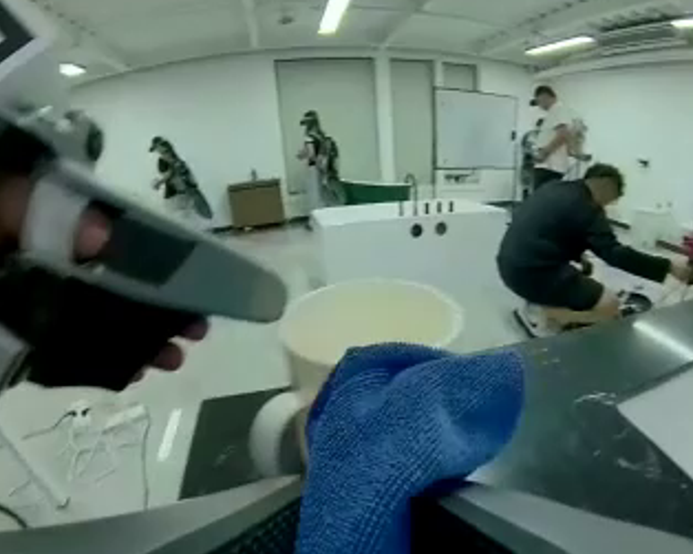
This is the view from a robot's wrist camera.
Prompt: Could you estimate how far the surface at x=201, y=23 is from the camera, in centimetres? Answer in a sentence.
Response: The distance from the camera to the surface at x=201, y=23 is 348.4 cm.

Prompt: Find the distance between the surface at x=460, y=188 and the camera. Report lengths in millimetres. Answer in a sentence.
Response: The surface at x=460, y=188 lies at roughly 5621 mm from the camera.

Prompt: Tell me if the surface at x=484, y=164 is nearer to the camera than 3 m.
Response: No.

